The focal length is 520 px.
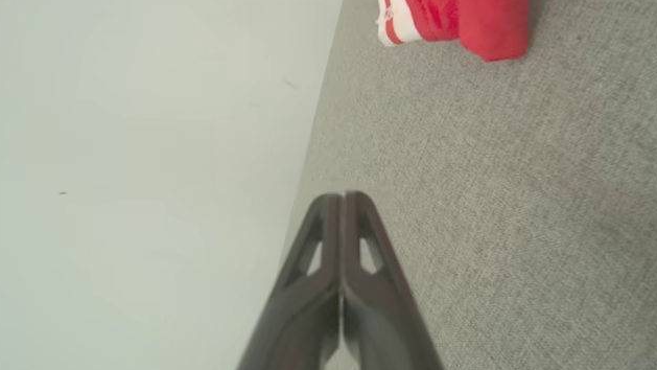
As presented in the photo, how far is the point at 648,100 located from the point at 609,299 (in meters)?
0.049

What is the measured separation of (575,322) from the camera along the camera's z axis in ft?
0.439

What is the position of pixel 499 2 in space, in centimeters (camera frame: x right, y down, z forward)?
(4.6, -4.9, 13.2)

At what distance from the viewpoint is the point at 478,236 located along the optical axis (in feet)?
0.567

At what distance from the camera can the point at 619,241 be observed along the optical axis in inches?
4.80

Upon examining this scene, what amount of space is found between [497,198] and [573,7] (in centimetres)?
6.2

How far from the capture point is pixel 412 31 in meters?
0.165

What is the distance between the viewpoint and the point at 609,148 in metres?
0.125

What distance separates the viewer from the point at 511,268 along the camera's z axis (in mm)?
157

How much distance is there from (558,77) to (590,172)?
1.19 inches

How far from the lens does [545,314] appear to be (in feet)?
0.469

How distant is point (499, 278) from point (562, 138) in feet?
0.160

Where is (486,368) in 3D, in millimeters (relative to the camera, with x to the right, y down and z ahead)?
(51, 58, 164)

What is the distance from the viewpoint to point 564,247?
0.453 feet

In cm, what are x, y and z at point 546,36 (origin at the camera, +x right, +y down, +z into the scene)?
(6.5, -4.5, 14.7)

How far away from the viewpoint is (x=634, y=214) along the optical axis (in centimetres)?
11.8
